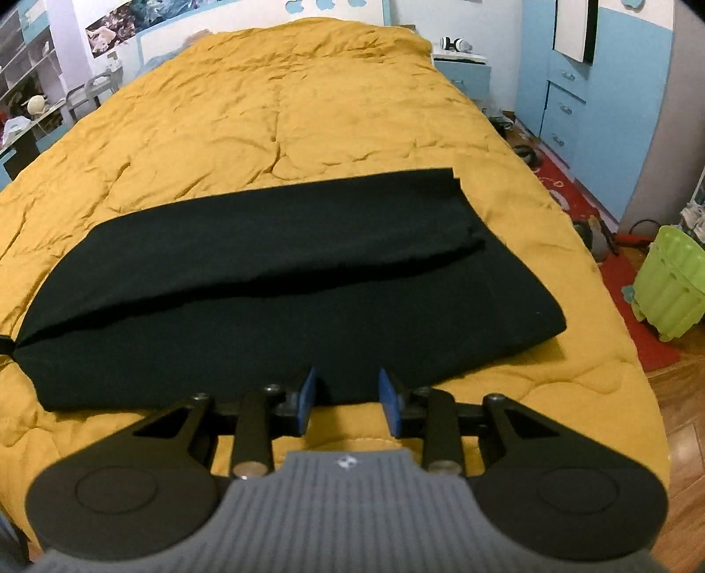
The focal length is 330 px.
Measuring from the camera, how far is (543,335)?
16.2cm

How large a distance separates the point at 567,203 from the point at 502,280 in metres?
1.371

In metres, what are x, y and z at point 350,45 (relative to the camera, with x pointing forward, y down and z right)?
(1.005, -0.974, 0.004)

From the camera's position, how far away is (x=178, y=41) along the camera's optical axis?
52.96 inches

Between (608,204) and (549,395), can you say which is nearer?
(549,395)

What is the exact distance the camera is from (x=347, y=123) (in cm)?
46.2

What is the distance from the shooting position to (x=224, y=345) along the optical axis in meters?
0.161

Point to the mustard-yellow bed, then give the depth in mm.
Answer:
[309,115], 512 mm

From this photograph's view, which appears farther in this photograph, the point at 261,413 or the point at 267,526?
the point at 261,413

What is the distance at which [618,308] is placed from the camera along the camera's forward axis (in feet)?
2.703

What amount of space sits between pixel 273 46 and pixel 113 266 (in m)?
1.301

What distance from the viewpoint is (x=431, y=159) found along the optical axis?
36.2 centimetres

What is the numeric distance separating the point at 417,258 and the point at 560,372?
11.3 cm

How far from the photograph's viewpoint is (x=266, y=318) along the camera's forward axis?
0.579ft

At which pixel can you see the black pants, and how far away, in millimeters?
(282, 282), 194 millimeters

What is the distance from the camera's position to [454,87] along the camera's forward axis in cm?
69.6

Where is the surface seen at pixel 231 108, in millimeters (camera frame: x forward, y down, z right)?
(645, -441, -276)

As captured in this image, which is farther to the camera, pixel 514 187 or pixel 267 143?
pixel 267 143

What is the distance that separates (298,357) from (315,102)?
1.902ft
